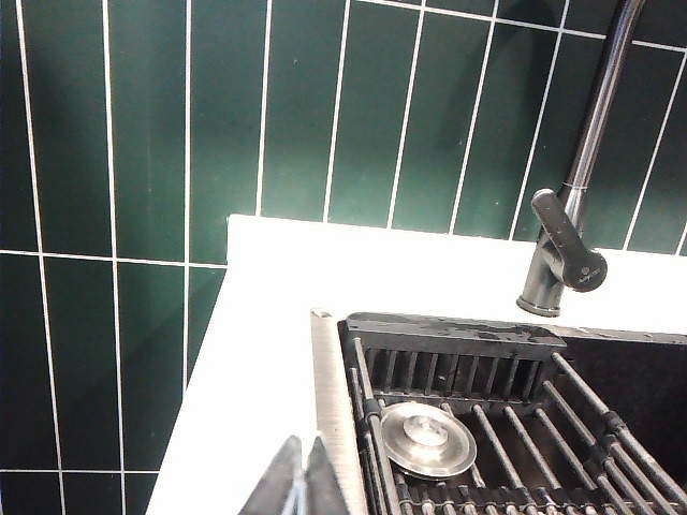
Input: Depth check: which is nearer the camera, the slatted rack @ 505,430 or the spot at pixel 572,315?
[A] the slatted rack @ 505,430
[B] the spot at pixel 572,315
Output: [A]
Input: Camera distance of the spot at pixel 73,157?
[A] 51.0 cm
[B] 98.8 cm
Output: [A]
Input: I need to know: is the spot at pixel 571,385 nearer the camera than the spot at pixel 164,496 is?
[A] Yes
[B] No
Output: [B]
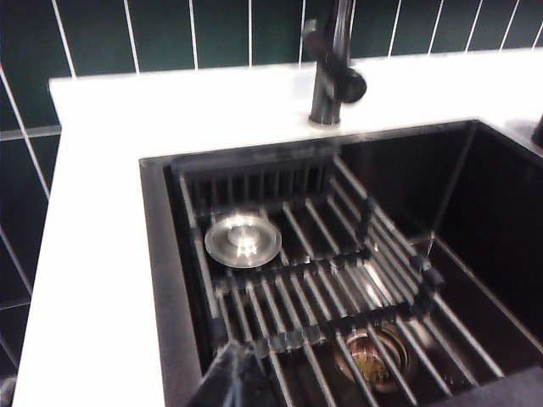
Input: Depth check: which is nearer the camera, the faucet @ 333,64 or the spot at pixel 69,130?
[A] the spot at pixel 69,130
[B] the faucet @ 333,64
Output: [B]
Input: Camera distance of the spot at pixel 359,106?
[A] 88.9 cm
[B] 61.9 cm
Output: [B]
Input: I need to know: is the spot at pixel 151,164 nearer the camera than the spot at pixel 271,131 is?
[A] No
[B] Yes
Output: [B]
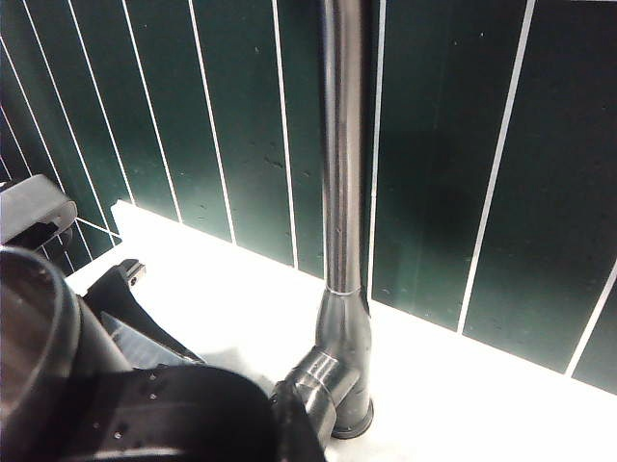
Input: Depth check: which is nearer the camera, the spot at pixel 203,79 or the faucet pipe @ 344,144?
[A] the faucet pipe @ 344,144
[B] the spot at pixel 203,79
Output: [A]
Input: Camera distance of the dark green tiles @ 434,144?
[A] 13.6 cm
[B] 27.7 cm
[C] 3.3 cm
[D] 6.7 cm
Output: [B]
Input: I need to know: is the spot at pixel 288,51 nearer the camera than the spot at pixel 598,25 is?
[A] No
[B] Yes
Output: [A]
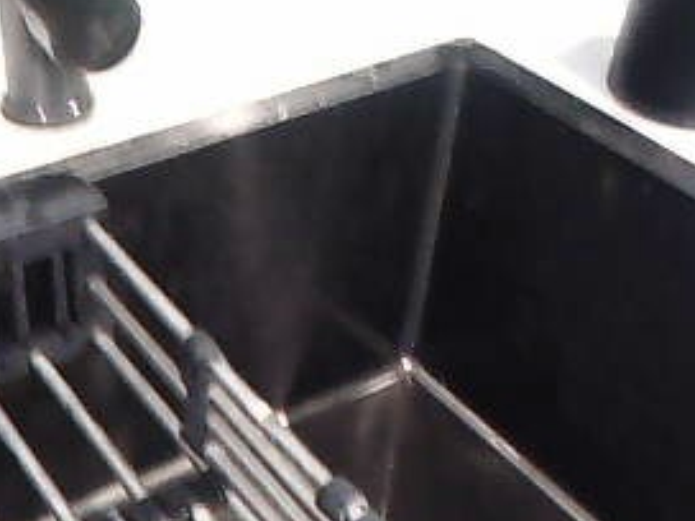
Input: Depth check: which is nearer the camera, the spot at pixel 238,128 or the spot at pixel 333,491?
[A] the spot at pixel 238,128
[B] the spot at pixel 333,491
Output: [B]
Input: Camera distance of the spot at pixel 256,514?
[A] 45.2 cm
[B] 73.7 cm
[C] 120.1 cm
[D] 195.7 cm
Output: [A]
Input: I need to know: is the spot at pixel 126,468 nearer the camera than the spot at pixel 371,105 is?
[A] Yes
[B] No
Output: [A]
